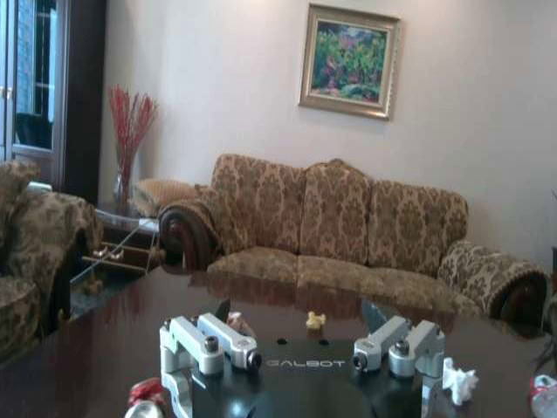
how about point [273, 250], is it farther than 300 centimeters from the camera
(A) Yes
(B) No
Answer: B
